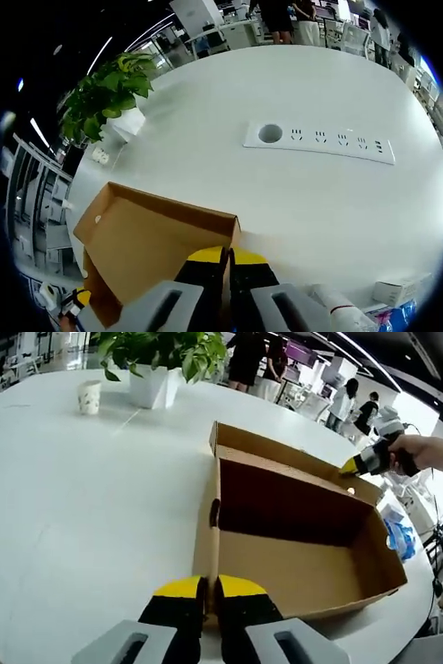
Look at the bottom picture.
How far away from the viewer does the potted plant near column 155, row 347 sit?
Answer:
29.9 cm, roughly.
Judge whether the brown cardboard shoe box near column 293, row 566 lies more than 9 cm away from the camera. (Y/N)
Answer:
Y
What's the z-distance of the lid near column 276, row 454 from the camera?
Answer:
It's 34.5 cm away.
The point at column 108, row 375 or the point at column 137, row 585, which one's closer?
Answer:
Should be the point at column 137, row 585.
